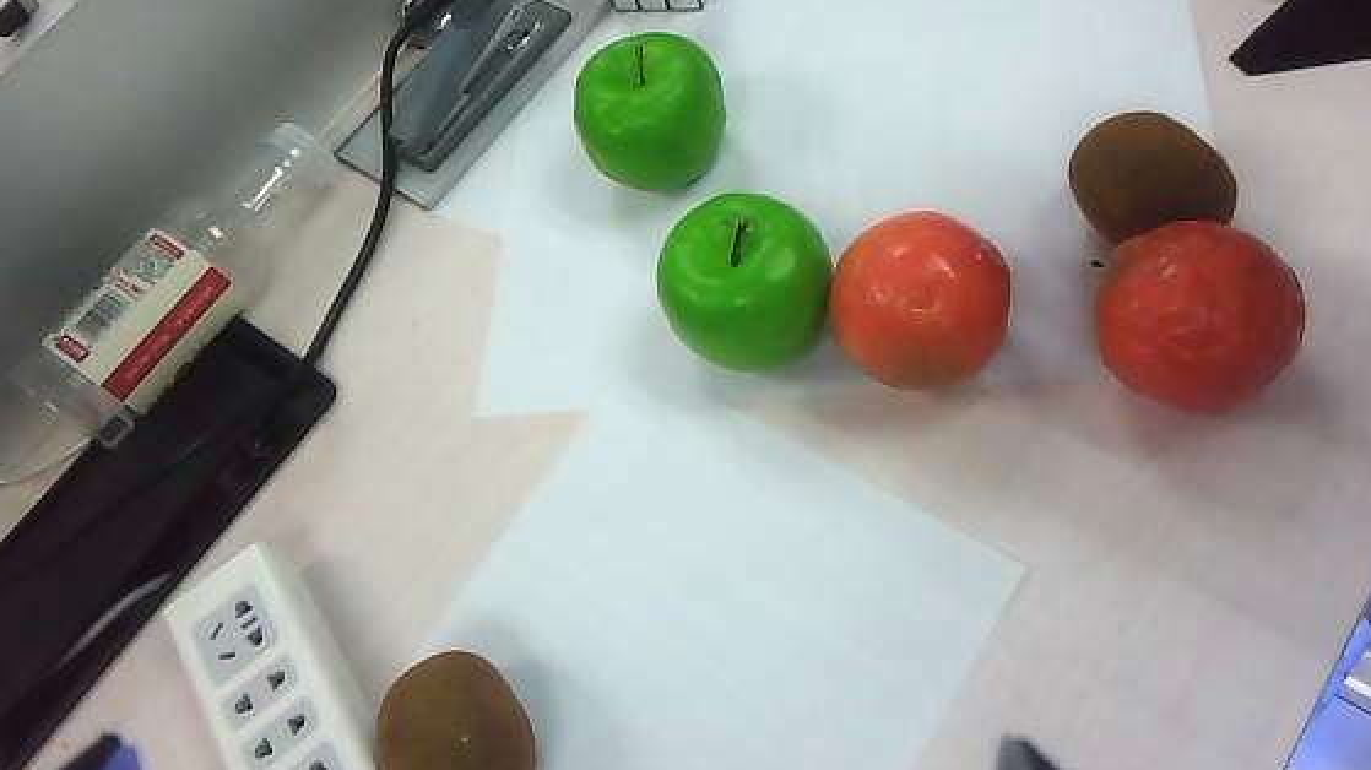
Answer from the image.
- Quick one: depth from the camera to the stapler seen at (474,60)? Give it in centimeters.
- 65.4 cm.
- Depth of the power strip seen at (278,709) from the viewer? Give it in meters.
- 0.476 m.
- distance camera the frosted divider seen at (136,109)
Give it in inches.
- 23.6 in.
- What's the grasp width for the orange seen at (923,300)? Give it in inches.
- 2.9 in.
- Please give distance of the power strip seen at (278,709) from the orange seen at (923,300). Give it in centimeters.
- 32.2 cm.
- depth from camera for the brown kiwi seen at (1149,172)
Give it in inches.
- 18.9 in.
